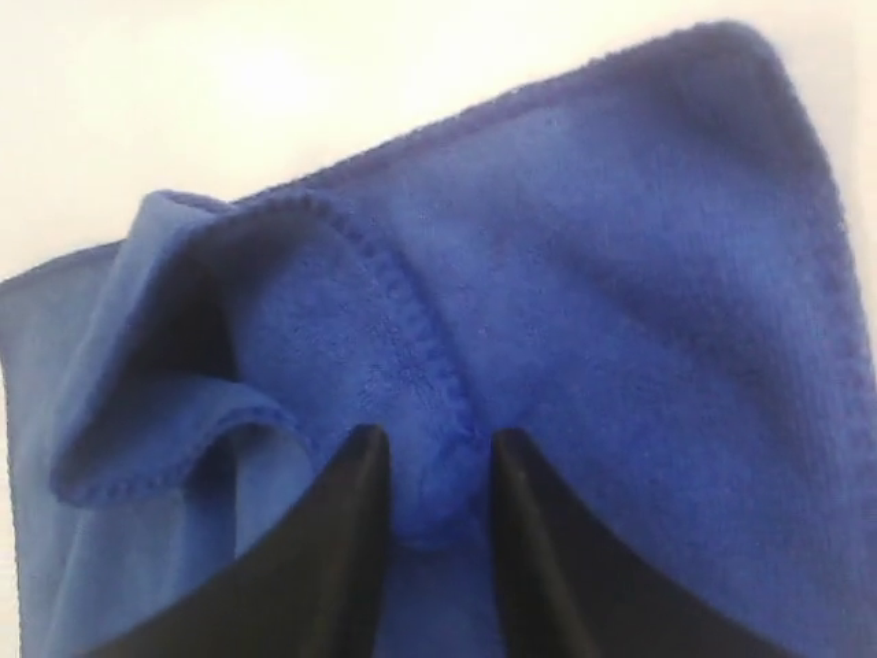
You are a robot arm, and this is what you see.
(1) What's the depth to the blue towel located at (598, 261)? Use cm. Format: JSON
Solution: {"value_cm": 12}
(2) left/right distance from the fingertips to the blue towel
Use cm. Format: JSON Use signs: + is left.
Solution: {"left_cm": -3}
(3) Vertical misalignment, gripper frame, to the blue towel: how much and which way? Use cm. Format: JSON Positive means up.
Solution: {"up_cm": 4}
